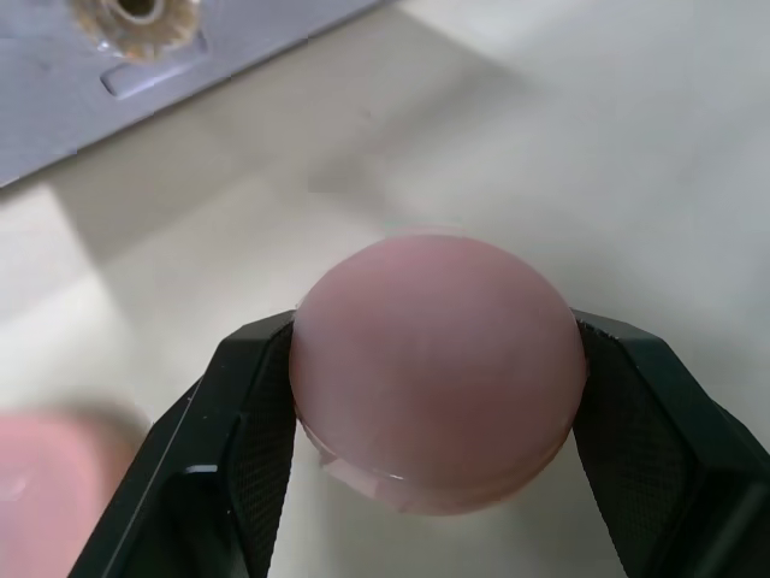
**Question:** I'd like the distance from the camera to the round pink makeup sponge near (439, 361).
**Answer:** 78 millimeters from the camera.

**Question:** Would a ruler show the round pink makeup sponge near (439, 361) as wider than 70 millimeters? True or false?
**Answer:** false

